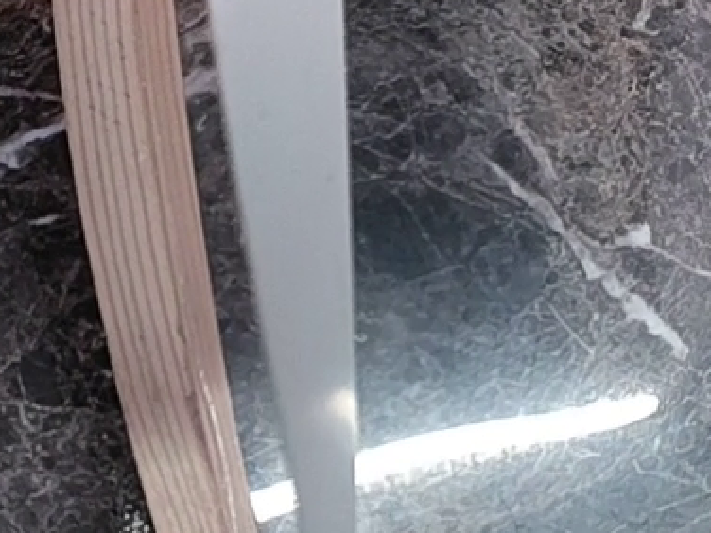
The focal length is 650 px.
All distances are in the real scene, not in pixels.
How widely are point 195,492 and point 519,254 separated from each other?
0.287 ft

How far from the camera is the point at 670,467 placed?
176 millimetres

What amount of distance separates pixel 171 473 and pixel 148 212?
50mm

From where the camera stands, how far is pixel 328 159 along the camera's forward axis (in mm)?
131

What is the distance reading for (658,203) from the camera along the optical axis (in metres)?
0.153

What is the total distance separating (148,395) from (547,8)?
0.118 meters

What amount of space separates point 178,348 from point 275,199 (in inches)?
1.43

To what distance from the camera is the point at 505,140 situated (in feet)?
0.457

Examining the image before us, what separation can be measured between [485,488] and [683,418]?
6.7cm

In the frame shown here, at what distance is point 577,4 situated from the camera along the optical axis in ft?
0.448

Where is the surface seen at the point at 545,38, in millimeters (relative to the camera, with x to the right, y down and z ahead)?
(43, -52, 136)

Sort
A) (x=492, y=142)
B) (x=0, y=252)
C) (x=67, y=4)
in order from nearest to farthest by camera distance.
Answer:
(x=67, y=4) < (x=0, y=252) < (x=492, y=142)

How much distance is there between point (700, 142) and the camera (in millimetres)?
153

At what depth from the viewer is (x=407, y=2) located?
5.02 inches

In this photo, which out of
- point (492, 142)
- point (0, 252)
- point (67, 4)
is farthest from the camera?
point (492, 142)

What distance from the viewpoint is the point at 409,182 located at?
136mm

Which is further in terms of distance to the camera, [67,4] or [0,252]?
[0,252]

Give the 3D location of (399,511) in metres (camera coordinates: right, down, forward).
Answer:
(0.011, 0.061, 0.154)

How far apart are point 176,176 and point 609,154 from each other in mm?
99

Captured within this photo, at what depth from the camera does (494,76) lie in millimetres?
136

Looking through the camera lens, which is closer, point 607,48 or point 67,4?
point 67,4

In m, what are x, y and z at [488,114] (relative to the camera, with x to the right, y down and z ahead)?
(0.029, -0.033, 0.137)
